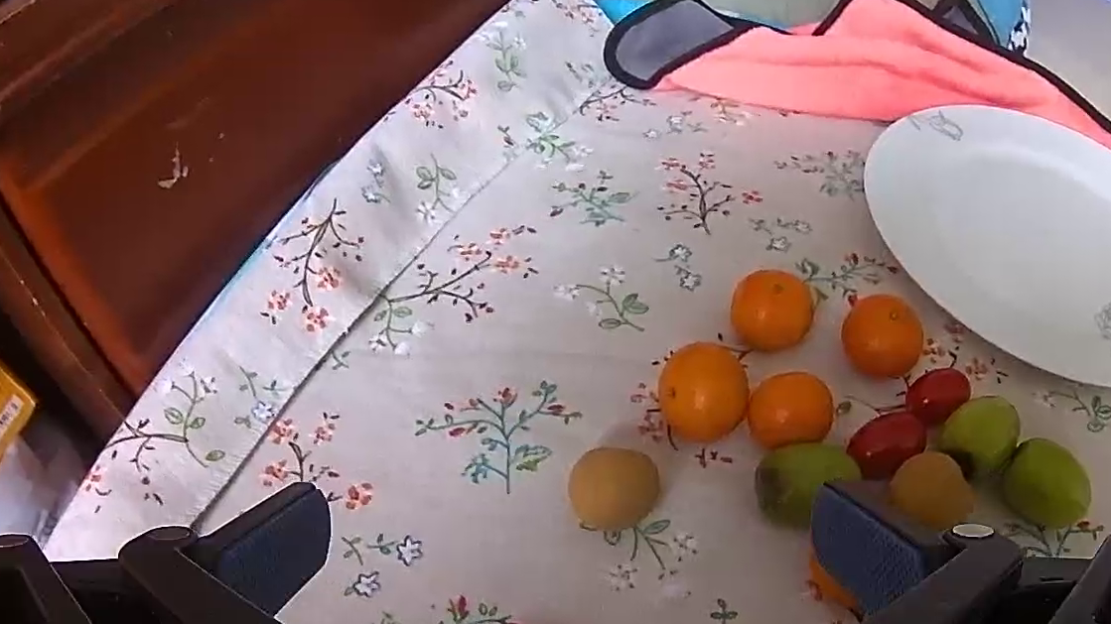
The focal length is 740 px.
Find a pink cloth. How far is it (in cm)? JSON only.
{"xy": [882, 61], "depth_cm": 38.8}
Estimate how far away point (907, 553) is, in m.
0.10
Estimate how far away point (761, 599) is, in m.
0.22
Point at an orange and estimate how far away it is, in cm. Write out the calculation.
Pixel: (700, 383)
Opposite edges: (703, 342), (703, 442)
Span in the image = 442 − 342 = 100 px
Real span ≈ 3.4 cm
Distance = focal length × real span / span in the image = 740 × 3.4 / 100 = 25.2 cm
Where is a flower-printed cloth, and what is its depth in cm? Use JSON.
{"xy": [469, 311], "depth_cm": 30.7}
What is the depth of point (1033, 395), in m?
0.26
